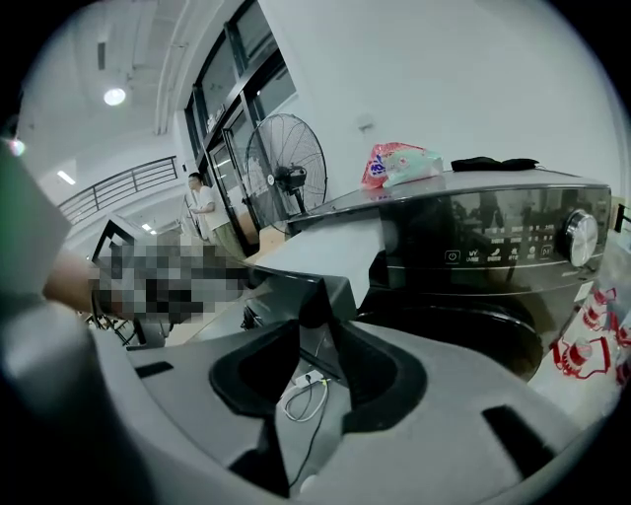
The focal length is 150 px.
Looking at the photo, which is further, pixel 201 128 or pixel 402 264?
pixel 201 128

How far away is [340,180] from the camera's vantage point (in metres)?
0.989

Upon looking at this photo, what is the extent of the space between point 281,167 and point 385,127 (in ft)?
2.253

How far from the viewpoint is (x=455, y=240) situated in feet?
0.455

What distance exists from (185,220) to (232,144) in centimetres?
285.4

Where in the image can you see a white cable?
(302, 419)

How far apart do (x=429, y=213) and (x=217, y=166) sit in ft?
11.687

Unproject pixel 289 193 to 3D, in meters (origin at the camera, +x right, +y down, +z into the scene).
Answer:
(-0.196, -0.375, 0.988)

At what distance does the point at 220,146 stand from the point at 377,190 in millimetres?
3141

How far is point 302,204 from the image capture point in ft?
3.389

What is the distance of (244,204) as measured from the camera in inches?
95.01

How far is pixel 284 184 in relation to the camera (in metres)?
0.918

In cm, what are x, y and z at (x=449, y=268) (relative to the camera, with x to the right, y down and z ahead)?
(16.9, 2.7, 15.2)

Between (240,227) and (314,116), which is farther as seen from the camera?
(240,227)

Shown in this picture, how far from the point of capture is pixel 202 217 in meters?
2.647

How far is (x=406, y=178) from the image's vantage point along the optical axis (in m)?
0.333

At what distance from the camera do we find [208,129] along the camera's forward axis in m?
1.991

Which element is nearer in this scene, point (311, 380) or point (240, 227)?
point (311, 380)
